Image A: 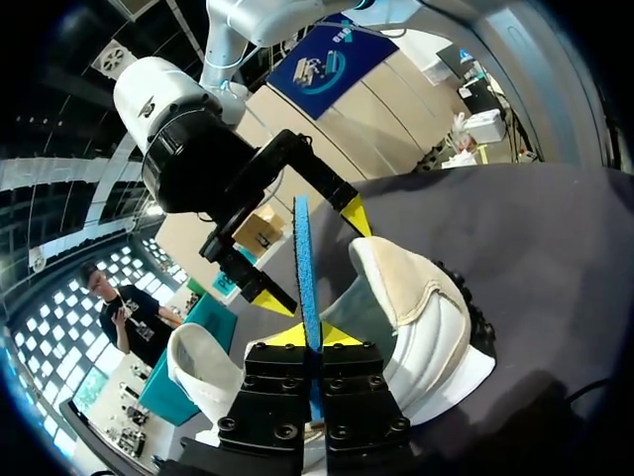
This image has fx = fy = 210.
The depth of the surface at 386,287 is 7.7 centimeters.
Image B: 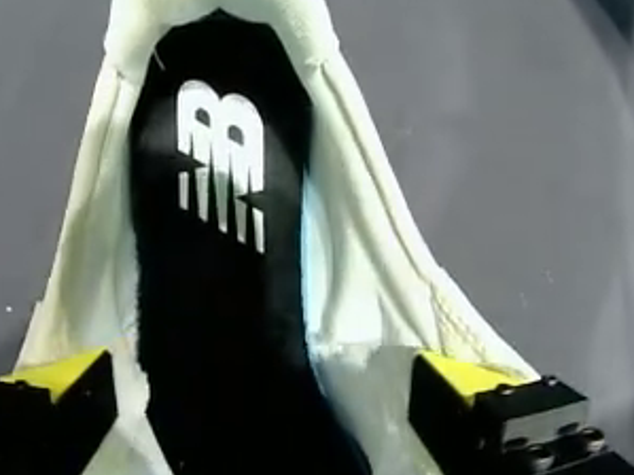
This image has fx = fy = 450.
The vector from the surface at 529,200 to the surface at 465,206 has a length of 4.3 centimeters.
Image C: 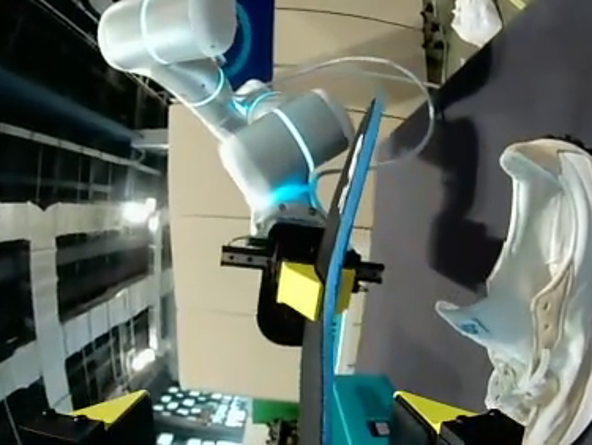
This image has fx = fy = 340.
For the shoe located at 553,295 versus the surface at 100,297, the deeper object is the surface at 100,297.
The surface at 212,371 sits 252.2 centimeters from the camera.
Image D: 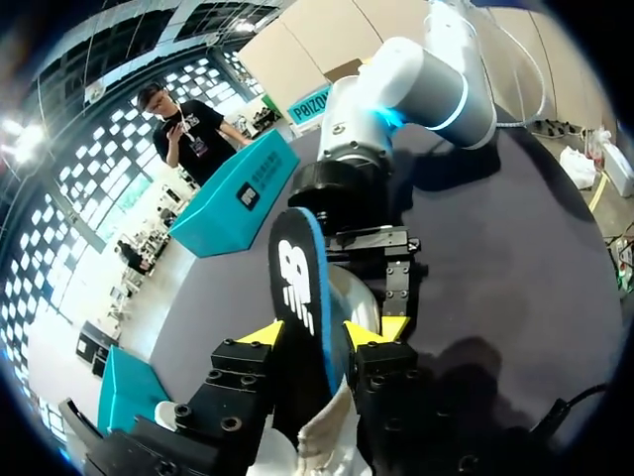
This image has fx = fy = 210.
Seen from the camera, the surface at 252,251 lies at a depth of 44.2 centimeters.
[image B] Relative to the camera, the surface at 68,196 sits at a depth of 17.2 centimeters.
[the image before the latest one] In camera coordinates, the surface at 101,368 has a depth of 557.7 centimeters.
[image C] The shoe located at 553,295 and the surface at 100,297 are 695.5 centimeters apart.
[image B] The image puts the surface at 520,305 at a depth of 21.7 centimeters.
